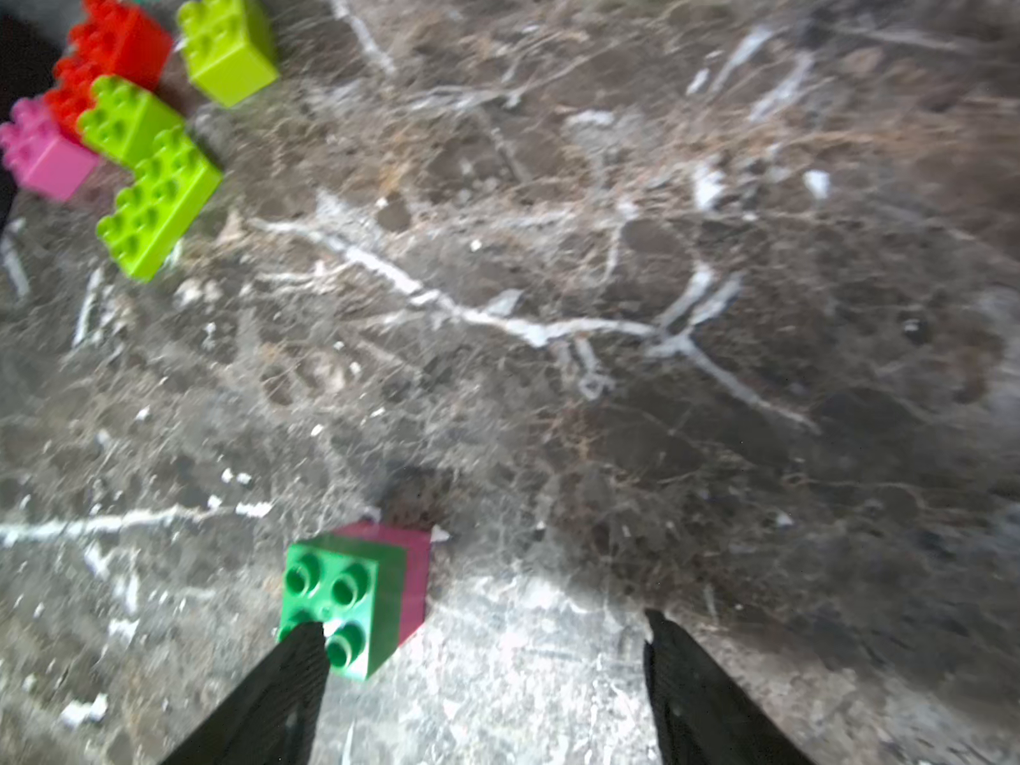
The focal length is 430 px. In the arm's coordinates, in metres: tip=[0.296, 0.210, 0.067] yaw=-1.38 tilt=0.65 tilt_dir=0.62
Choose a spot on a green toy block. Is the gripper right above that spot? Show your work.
Green toy block: pixel (352, 596)
Going straight down, the gripper lands at: (534, 571)
Error right in the picture ~ -0.045 m
Error up in the picture ~ 0.000 m
Picture right, in the arm's axes = (cos(yaw), sin(yaw)) = (cos(-1.38), sin(-1.38)) = (0.190, -0.982)
Picture up, in the arm's axes = (-sin(yaw), cos(yaw)) = (0.982, 0.190)
Move = error right * picture right + error up * picture up = -0.045 * (0.190, -0.982) + 0.000 * (0.982, 0.190) = (-0.009, 0.044) m
Goal = tip + move = (0.296, 0.210) + (-0.009, 0.044) = (0.287, 0.254) m
Distance to move = sqrt((-0.009)**2 + 0.044**2) = 0.045 m
Lined up (within 0.02 m)? 0.045 >= 0.02, so no
